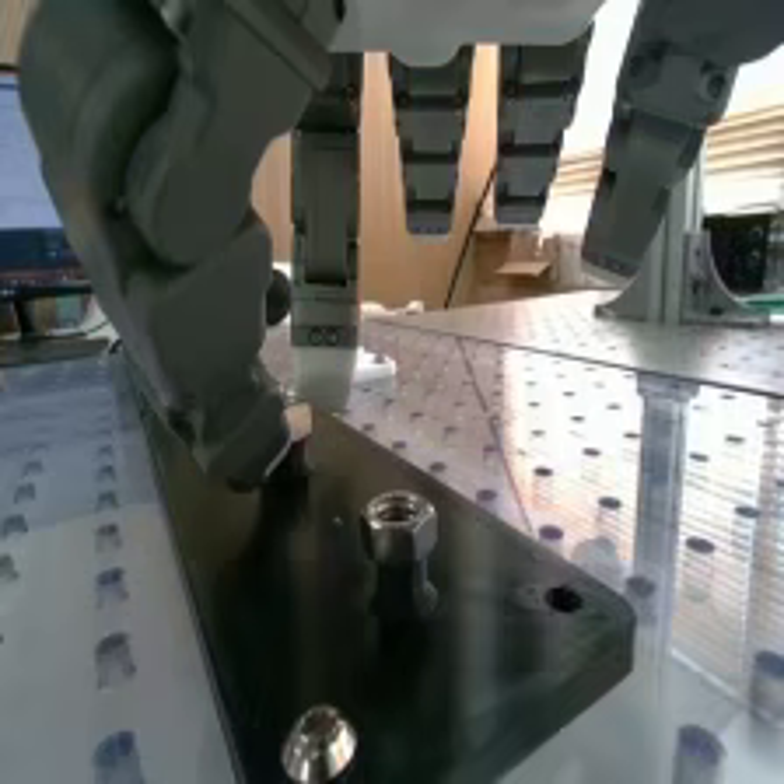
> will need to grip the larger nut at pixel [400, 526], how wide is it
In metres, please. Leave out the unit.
0.013
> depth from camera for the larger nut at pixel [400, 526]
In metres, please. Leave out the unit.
0.083
